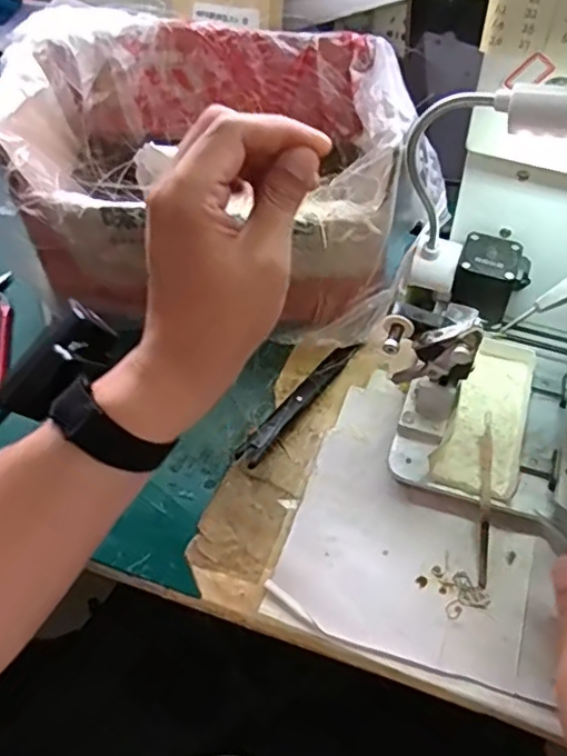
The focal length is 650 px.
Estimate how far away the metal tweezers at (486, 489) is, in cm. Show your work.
Opposite edges: (486, 413), (484, 589)
Actual span across the view ≈ 12.2 cm
Span in the image = √((486 - 484)² + (589 - 413)²) = 176 px
Distance = focal length · actual span / span in the image = 650 · 12.2 / 176 = 45.1 cm
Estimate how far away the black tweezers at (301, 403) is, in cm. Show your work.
Opposite edges: (351, 345), (241, 463)
Actual span across the view ≈ 12.6 cm
Span in the image = √((351 - 241)² + (463 - 345)²) = 161 px
Distance = focal length · actual span / span in the image = 650 · 12.6 / 161 = 50.9 cm
